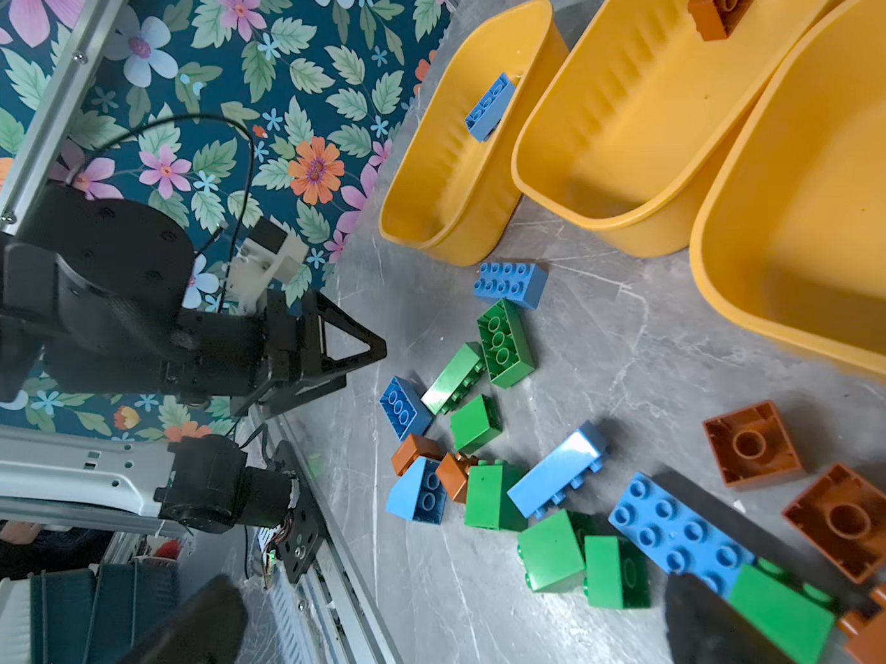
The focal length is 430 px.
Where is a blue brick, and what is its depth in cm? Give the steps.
Pixel: (670, 532)
Edge pixels: (659, 565), (697, 514)
Span in pixels = sqrt((697 - 659)**2 + (565 - 514)**2) = 64 px
Physical span ~ 3.0 cm
Distance from the camera = focal length * physical span / span in pixels = 430 * 3.0 / 64 = 20.2 cm
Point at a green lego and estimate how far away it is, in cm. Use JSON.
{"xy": [508, 354], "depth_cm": 34.0}
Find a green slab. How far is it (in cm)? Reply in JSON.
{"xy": [491, 511], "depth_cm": 28.7}
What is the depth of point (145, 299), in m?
0.210
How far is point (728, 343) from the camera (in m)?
0.245
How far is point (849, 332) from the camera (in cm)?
20.4
